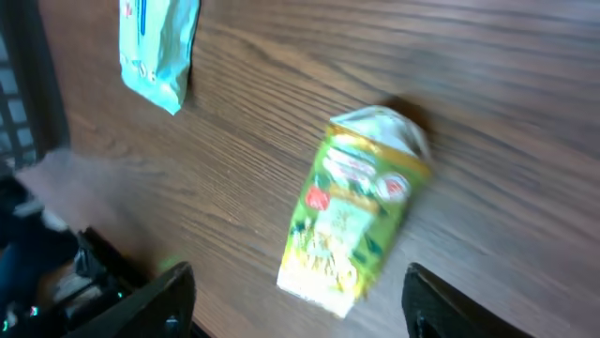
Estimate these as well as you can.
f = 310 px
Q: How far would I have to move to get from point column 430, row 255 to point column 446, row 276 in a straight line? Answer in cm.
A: Straight line: 1.6 cm.
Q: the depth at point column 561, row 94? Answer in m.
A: The camera is 0.138 m from point column 561, row 94.
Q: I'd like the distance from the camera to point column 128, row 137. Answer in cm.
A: Looks like 35.1 cm.
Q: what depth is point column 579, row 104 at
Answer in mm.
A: I'd estimate 135 mm.
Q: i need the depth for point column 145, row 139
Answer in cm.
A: Somewhere near 33.2 cm.
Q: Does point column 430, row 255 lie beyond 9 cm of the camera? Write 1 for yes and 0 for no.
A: 1
